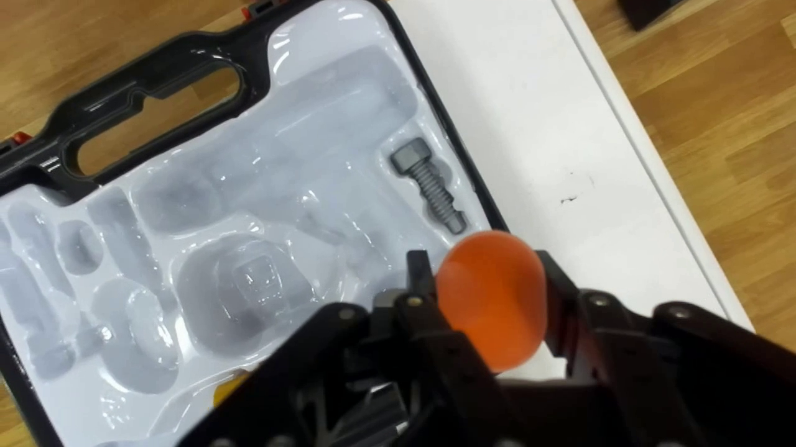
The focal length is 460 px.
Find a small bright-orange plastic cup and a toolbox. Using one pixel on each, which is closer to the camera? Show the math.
Small bright-orange plastic cup: at (490, 275), depth ≈ 15.5 cm
Toolbox: at (178, 252), depth ≈ 24.0 cm
Comparison: 15.5 < 24.0
Answer: small bright-orange plastic cup
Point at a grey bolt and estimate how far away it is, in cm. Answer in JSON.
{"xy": [410, 159], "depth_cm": 23.5}
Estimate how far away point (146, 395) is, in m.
0.242
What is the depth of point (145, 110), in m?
0.387
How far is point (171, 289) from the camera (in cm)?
24.1
